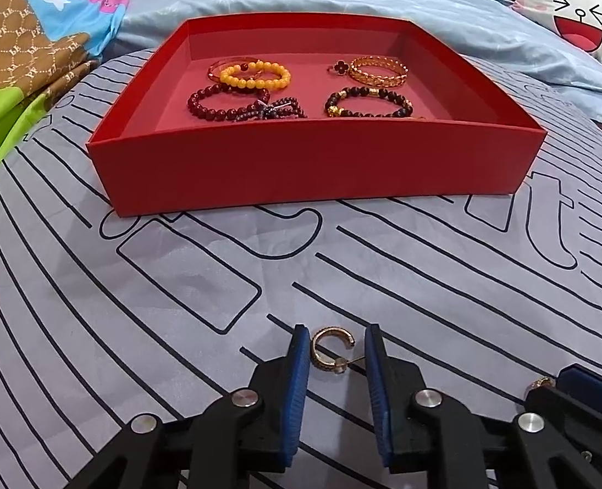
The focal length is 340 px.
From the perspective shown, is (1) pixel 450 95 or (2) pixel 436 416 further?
(1) pixel 450 95

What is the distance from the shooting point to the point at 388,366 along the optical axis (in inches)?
3.54

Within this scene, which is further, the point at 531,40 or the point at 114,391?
the point at 531,40

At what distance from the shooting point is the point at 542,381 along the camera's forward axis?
108 millimetres

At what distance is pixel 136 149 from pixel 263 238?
7.2 cm

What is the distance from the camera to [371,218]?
16.7cm

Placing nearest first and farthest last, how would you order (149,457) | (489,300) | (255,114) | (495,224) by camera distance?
(149,457) → (489,300) → (495,224) → (255,114)

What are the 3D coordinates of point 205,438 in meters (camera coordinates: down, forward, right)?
(0.043, 0.064, -0.022)

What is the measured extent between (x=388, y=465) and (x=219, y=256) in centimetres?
11.5

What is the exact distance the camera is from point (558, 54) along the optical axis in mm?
421

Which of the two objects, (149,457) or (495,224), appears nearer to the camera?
(149,457)

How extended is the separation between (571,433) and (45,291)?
23.2 cm

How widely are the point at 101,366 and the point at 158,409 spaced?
3.2cm

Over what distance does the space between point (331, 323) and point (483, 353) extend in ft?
0.218

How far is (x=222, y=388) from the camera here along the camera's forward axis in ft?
0.378

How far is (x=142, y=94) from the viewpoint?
0.623ft

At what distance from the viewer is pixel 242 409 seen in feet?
0.245

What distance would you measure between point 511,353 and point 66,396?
192 mm

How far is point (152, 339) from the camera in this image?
0.126m

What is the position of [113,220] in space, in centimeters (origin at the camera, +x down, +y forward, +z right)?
(-1.3, 16.6, -10.4)

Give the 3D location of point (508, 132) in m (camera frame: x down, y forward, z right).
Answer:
(-0.058, 0.143, 0.105)

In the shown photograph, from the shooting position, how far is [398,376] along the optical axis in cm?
8.5

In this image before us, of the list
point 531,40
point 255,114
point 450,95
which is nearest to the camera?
point 255,114
